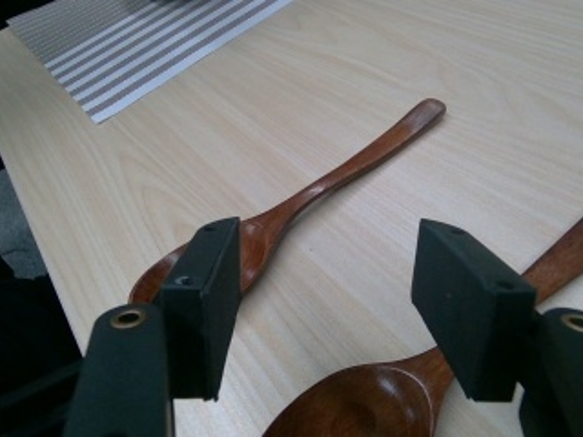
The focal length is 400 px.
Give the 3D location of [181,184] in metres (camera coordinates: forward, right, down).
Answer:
(0.231, -0.065, -0.020)

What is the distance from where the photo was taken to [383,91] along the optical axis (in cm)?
24.0

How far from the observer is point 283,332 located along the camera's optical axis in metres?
0.163

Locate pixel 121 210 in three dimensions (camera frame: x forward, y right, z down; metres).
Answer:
(0.229, -0.099, -0.005)

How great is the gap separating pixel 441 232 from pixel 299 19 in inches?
11.02

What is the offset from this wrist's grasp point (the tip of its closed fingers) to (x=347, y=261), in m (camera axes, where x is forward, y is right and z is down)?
(0.064, 0.017, 0.013)

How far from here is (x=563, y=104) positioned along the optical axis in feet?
0.664

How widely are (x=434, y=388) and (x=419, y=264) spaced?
5.2 centimetres

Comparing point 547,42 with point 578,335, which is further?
point 547,42

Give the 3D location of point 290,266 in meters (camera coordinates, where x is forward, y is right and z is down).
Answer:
(0.181, -0.001, 0.022)

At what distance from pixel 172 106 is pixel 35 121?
4.95 inches

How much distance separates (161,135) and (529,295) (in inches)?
9.62

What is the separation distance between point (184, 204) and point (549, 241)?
0.175 m

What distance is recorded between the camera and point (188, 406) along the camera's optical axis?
154mm

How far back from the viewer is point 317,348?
156 millimetres

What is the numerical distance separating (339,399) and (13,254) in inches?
53.07

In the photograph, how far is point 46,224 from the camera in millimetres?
237

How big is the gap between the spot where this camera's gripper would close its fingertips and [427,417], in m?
0.067

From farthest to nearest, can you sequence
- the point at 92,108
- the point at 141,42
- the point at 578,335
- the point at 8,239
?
the point at 8,239, the point at 141,42, the point at 92,108, the point at 578,335

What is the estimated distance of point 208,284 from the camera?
7.3 cm

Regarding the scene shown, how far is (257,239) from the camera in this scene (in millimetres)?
181

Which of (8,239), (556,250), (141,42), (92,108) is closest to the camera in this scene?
(556,250)

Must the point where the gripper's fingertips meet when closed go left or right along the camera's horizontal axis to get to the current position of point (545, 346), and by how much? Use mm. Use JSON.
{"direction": "right", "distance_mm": 33}

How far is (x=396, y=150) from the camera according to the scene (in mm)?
206

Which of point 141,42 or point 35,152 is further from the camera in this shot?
point 141,42

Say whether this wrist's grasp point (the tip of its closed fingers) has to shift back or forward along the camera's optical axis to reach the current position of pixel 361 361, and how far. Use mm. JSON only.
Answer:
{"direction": "forward", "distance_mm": 37}

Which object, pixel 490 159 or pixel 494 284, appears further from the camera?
pixel 490 159
